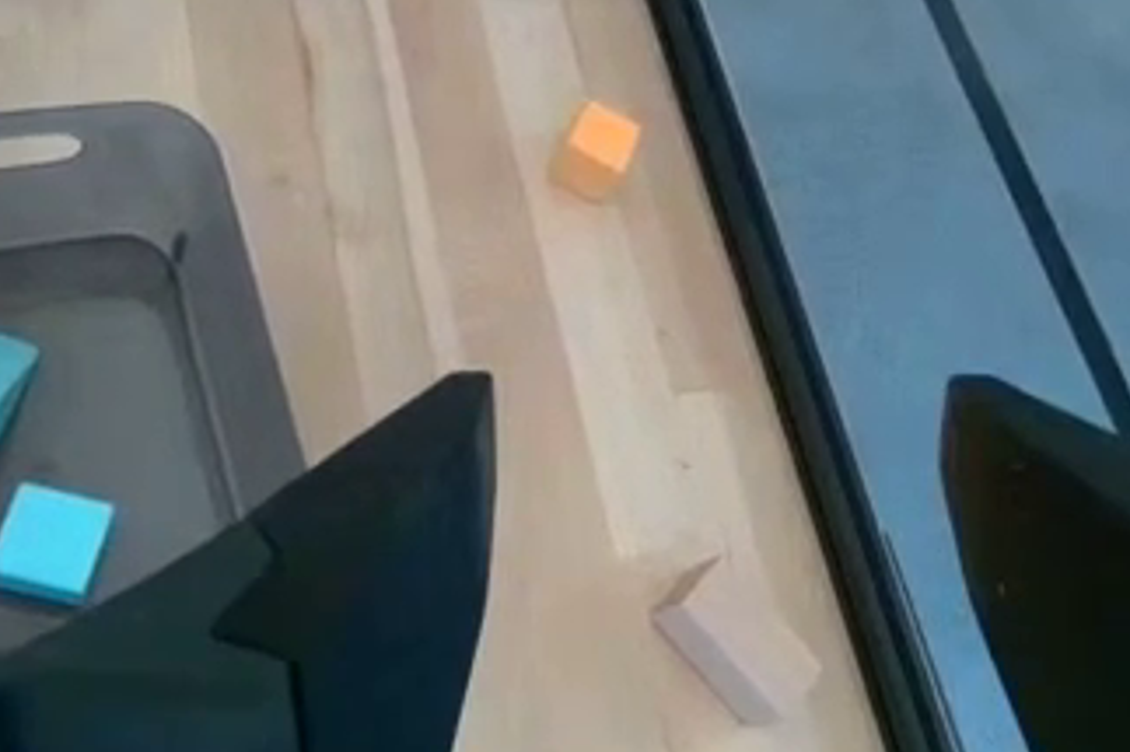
Prompt: Turn the image a quarter turn anticlockwise: which of the tan wood-coloured block @ [718, 620] or the orange block @ [592, 155] is then nearer the left-hand edge? Answer in JSON.
Response: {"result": "the orange block"}

Prompt: Treated as a south-up map, would the tan wood-coloured block @ [718, 620] lie to the south of the orange block @ [592, 155]? Answer in JSON.
Response: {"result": "no"}

